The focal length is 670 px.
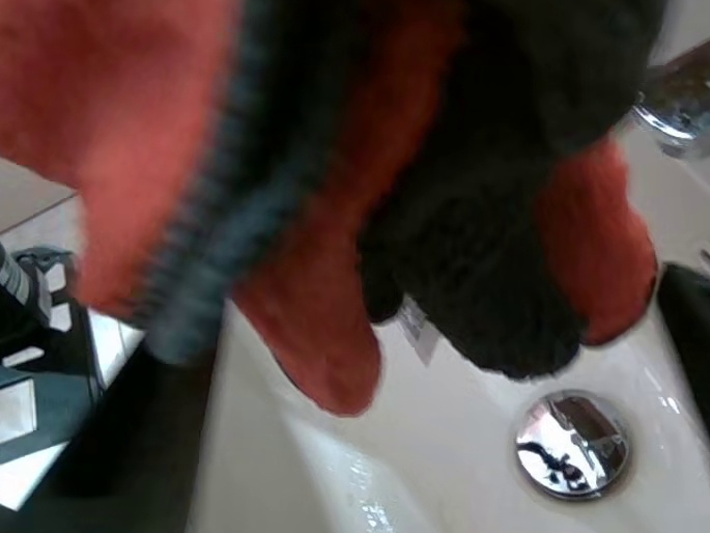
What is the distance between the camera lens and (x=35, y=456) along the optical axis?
47.1 cm

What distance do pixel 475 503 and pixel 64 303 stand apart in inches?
14.72

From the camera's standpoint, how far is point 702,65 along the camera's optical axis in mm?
229

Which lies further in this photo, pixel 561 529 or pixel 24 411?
pixel 24 411

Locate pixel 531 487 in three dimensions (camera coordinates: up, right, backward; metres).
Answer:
(-0.138, 0.110, -0.404)

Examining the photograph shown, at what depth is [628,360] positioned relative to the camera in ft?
1.416

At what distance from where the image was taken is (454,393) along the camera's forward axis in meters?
0.461

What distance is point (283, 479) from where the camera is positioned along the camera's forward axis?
0.425 m

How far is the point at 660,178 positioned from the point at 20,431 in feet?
1.526

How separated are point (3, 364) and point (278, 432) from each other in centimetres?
23.9

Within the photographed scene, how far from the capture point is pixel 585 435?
15.78 inches

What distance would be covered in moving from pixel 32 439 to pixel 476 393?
316mm

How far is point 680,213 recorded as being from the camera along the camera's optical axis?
36.6 centimetres

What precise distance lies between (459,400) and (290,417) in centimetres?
12.2

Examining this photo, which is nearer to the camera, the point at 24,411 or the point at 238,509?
the point at 238,509

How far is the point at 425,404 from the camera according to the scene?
46.3 centimetres

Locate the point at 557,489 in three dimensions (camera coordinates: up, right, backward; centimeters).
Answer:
(-13.6, 12.3, -39.2)

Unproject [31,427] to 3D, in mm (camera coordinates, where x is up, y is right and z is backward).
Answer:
(-117, -233, -493)

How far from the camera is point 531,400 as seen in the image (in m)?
0.441

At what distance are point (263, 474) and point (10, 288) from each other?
26.2 centimetres
